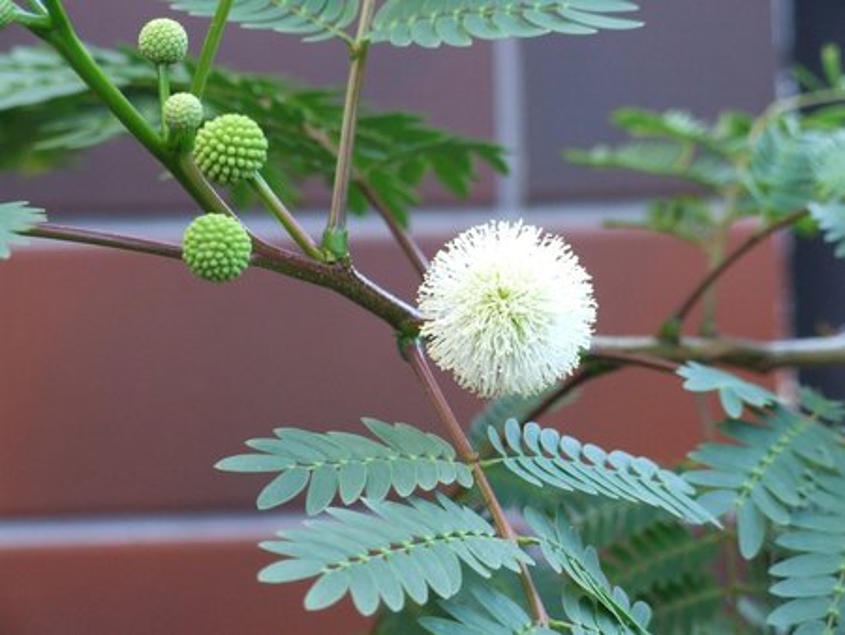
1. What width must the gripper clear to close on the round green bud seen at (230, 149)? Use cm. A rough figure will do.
I'd put it at 1 cm.
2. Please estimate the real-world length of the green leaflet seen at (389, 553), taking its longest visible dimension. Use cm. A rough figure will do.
It's about 3 cm long.
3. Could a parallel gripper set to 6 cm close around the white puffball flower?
Yep
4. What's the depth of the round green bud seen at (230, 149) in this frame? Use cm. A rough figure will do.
24 cm from the camera.
